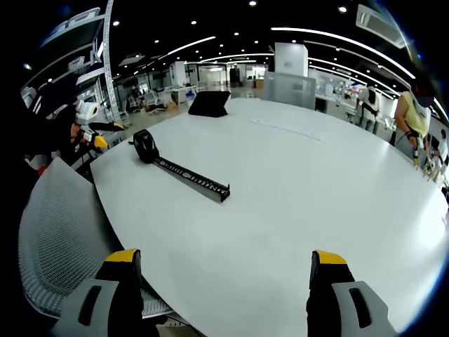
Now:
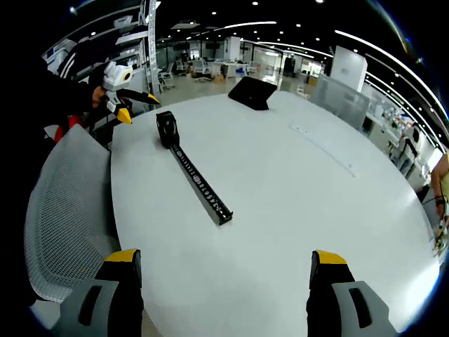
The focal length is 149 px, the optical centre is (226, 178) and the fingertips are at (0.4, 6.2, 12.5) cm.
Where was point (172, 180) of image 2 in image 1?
[162, 183]
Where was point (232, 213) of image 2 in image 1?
[228, 187]
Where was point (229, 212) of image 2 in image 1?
[225, 188]
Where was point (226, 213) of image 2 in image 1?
[224, 189]
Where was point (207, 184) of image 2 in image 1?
[197, 174]
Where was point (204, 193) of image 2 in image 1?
[197, 182]
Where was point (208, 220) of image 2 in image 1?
[209, 201]
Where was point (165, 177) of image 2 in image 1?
[155, 183]
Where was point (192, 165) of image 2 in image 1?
[178, 166]
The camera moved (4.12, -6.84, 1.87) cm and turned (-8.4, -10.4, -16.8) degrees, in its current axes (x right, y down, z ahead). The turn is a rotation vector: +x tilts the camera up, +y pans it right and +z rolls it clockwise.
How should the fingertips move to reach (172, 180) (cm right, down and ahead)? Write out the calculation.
Match in image 1: (162, 183)
Lens distortion: small
With the camera's turn undone = (162, 183) rotated by (8.4, 10.4, 16.8) degrees = (195, 148)
Shift in y = 148 - 180 = -32 px
Pixels from centre = 148 - 178 = -30 px
Depth = (focal length * move down - pixels from centre * move ahead) / shift = (149 * (-6.84) - (-30) * 1.87) / (-32) = (-1019.16 - (-56.1)) / (-32) = -963.06 / (-32) = 30.1 cm
Right of the camera ~ -11.4 cm
Down from the camera ~ 0.4 cm
Offset = (right, down, depth) - fingertips = (-11.4, 0.4, 30.1) - (0.4, 6.2, 12.5) = (-11.8, -5.8, 17.6) cm
Would the fingertips close on that exact spot? no
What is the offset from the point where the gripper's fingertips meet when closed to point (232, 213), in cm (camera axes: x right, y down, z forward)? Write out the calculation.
Match in image 1: (228, 187)
Lens distortion: small
With the camera's turn undone = (228, 187) rotated by (8.4, 10.4, 16.8) degrees = (256, 170)
Shift in y = 170 - 213 = -43 px
Pixels from centre = 170 - 178 = -8 px
Depth = (focal length * move down - pixels from centre * move ahead) / shift = (149 * (-6.84) - (-8) * 1.87) / (-43) = (-1019.16 - (-14.96)) / (-43) = -1004.2 / (-43) = 23.4 cm
Right of the camera = (x - centre x) * depth / focal length = (232 - 226) * 23.4 / 149 = 0.9 cm
Down from the camera = (y - centre y) * depth / focal length = (213 - 178) * 23.4 / 149 = 5.5 cm
Offset = (right, down, depth) - fingertips = (0.9, 5.5, 23.4) - (0.4, 6.2, 12.5) = (0.5, -0.7, 10.9) cm
Would the fingertips close on that exact spot? no
